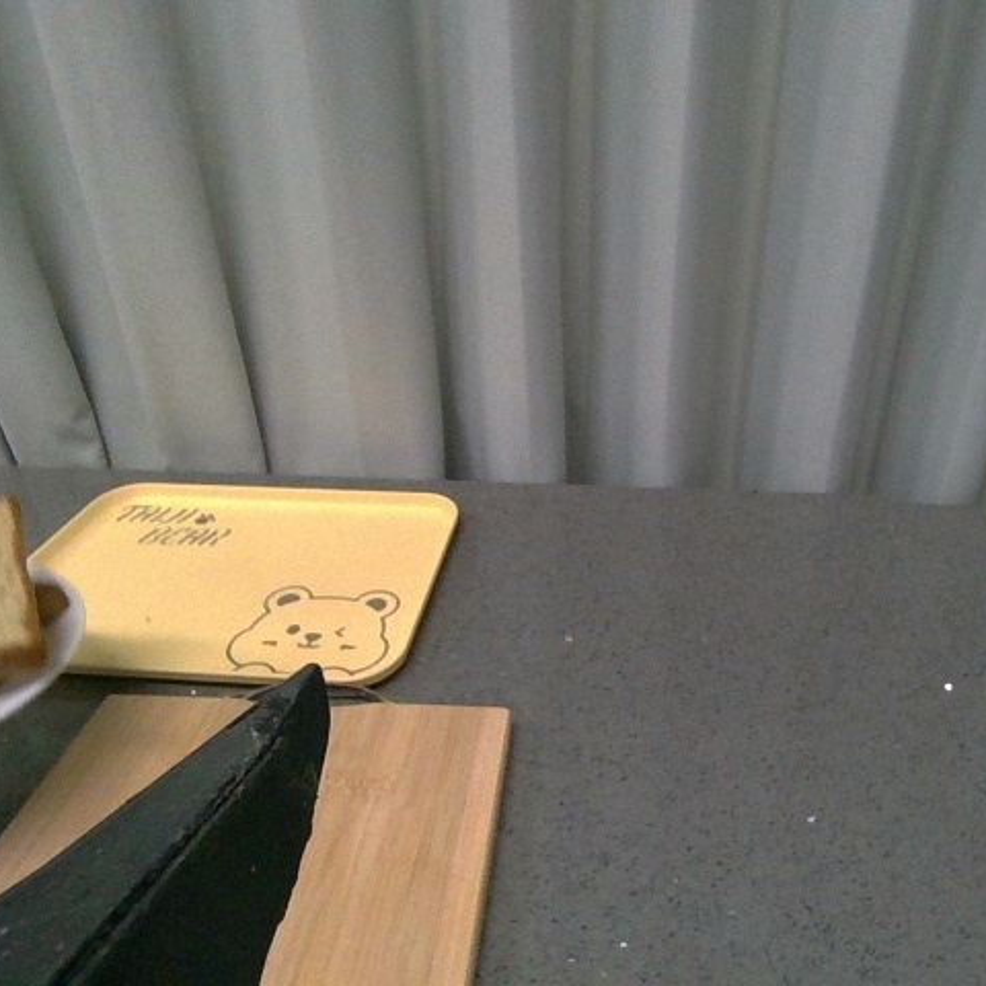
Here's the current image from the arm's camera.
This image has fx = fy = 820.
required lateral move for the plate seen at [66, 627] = Left.
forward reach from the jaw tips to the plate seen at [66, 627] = 24 cm.
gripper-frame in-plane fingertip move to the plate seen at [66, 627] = Left: 26 cm, down: 18 cm.
